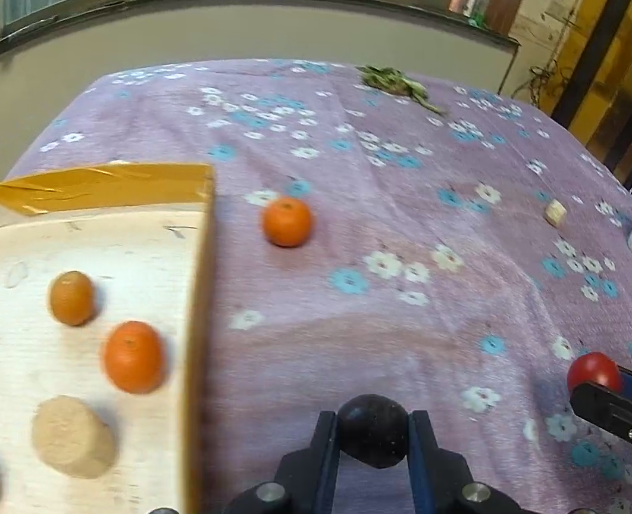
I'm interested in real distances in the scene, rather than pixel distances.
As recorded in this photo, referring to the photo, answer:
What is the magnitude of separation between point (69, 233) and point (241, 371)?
183 millimetres

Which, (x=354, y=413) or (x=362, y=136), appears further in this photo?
(x=362, y=136)

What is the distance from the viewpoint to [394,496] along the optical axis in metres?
0.141

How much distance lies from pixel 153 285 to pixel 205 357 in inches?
2.53

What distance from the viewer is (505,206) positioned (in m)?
0.333

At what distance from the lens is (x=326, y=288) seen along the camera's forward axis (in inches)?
8.99

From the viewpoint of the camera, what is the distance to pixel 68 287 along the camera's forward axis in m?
0.175

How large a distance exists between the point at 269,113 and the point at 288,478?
0.408 metres

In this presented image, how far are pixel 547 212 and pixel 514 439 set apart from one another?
0.867 feet

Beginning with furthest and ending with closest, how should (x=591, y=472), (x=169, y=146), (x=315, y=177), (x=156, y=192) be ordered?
(x=169, y=146) > (x=315, y=177) > (x=156, y=192) > (x=591, y=472)

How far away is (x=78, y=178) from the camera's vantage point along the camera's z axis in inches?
9.20

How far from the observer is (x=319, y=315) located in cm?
21.3

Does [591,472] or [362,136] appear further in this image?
[362,136]

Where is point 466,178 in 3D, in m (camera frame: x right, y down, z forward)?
(0.154, -0.088, 0.358)

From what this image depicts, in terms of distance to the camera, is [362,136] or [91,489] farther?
[362,136]

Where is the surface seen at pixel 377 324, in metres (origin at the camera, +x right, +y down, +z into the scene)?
(0.036, 0.040, 0.212)

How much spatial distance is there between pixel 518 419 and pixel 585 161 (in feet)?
1.817

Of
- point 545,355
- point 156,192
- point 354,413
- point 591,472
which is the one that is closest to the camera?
point 354,413

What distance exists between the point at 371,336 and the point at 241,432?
0.092 meters

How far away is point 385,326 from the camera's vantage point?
0.211 metres

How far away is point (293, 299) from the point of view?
0.220m

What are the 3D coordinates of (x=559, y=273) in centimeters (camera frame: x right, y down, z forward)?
(21.5, 0.7, 27.5)

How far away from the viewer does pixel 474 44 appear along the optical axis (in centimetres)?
115.1
